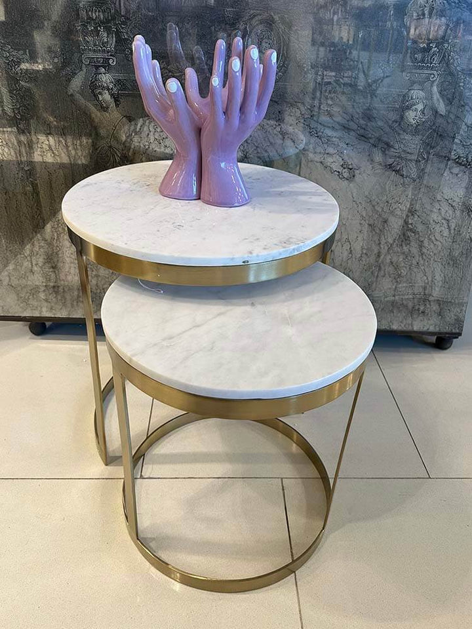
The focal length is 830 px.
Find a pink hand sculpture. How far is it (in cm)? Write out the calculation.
Pixel: (171, 124)
Opposite edges: (141, 36), (195, 197)
Size in the image = sqrt((195 - 141)^2 + (197 - 36)^2) = 170 px
Real size ≈ 28.2 cm
Distance = focal length * real size / size in the image = 830 * 28.2 / 170 = 137.7 cm
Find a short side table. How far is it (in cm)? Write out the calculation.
Pixel: (238, 369)
Opposite edges: (122, 456), (351, 280)
Size in the image = sqrt((351 - 122)^2 + (456 - 280)^2) = 289 px
Real size ≈ 43.6 cm
Distance = focal length * real size / size in the image = 830 * 43.6 / 289 = 125.2 cm
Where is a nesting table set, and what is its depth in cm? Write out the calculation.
Pixel: (219, 315)
Opposite edges: (164, 161), (305, 561)
Size in the image = sqrt((305 - 164)^2 + (561 - 161)^2) = 424 px
Real size ≈ 66.2 cm
Distance = focal length * real size / size in the image = 830 * 66.2 / 424 = 129.6 cm
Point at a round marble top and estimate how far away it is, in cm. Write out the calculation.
Pixel: (198, 223)
Opposite edges: (62, 213), (335, 221)
Size in the image = sqrt((335 - 62)^2 + (221 - 213)^2) = 273 px
Real size ≈ 45.0 cm
Distance = focal length * real size / size in the image = 830 * 45.0 / 273 = 136.8 cm
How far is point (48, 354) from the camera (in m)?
1.959
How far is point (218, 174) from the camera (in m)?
1.394
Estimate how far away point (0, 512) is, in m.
1.519
